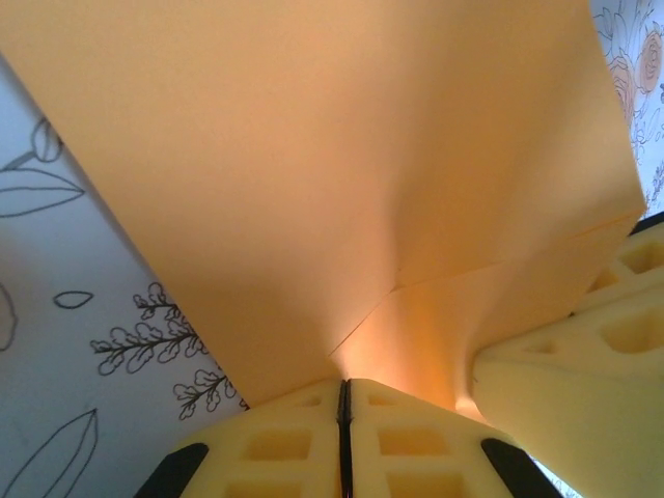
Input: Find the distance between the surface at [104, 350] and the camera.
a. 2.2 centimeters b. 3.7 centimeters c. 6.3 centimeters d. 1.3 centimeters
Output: c. 6.3 centimeters
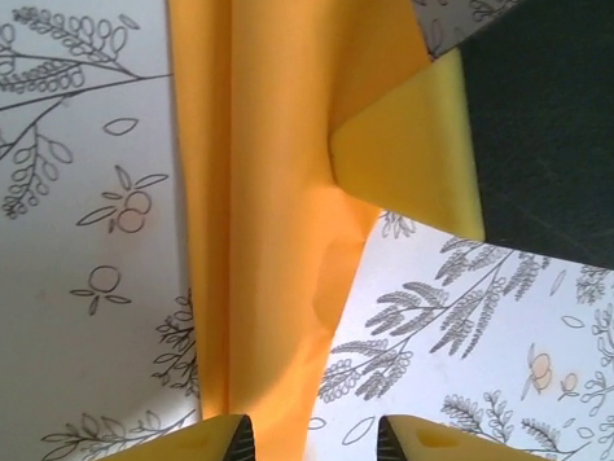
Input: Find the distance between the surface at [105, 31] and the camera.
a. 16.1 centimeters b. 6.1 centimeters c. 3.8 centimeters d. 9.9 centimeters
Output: d. 9.9 centimeters
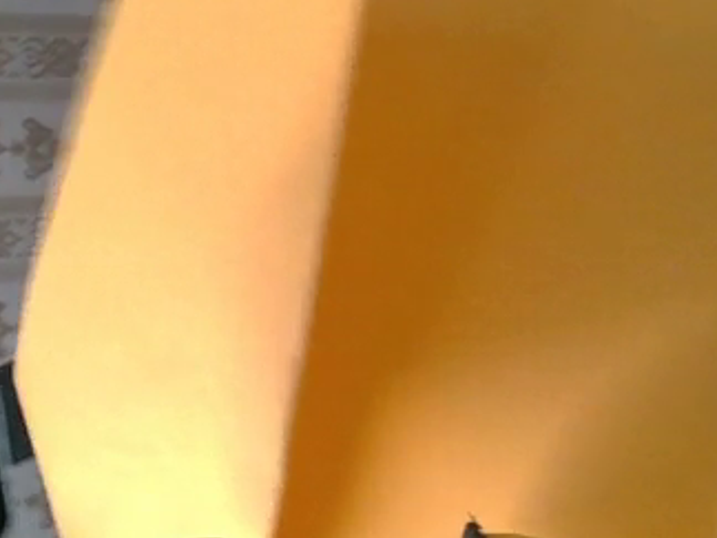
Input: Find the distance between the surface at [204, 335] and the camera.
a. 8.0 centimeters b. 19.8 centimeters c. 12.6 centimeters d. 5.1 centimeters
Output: c. 12.6 centimeters
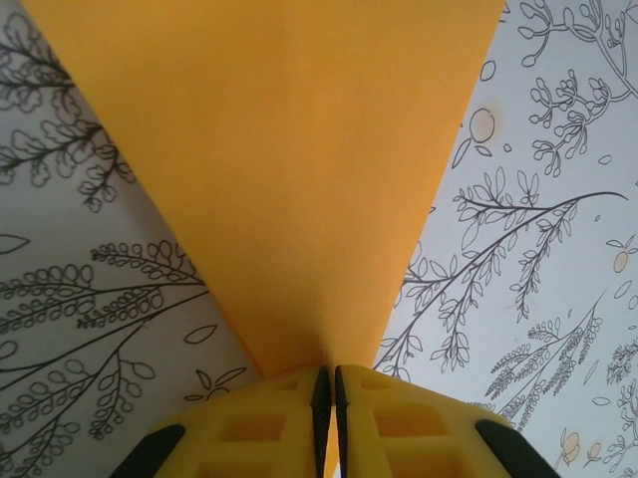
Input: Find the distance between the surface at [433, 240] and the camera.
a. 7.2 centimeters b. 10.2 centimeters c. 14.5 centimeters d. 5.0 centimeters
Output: b. 10.2 centimeters
